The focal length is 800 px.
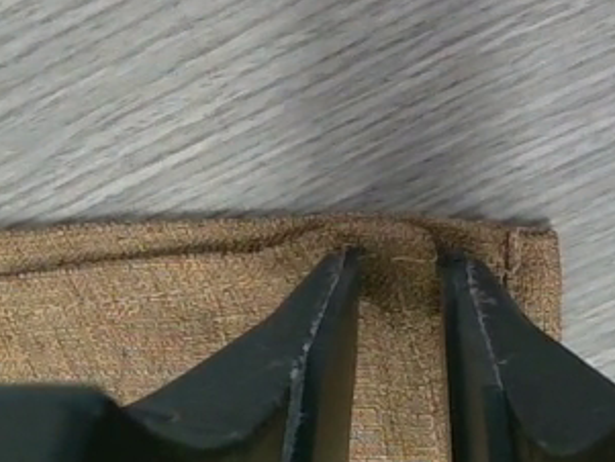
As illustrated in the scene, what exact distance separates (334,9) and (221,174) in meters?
0.04

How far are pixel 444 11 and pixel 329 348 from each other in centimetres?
6.6

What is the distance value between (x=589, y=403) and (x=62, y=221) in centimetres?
11.5

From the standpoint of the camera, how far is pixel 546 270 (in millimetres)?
145

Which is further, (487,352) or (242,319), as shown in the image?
(242,319)

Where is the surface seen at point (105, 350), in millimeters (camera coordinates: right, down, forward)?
(-40, 24, 169)

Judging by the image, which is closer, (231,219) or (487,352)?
(487,352)

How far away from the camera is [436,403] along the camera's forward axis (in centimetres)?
15.9

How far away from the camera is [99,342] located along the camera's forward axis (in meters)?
0.17

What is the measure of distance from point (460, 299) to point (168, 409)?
0.05m

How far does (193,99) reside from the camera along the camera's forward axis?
0.15 m

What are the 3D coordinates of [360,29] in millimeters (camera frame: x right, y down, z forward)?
(9, -35, 138)

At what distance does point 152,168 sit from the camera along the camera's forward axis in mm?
154

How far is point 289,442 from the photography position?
68mm

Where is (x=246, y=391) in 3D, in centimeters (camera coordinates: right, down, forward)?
(-0.6, 1.6, 8.4)

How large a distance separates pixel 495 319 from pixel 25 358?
10.8cm

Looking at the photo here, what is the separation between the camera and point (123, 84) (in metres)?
0.15

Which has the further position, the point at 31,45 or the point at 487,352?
the point at 31,45

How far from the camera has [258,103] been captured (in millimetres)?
146

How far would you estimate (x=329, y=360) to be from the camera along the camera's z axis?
0.10 m

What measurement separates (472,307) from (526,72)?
1.92 inches
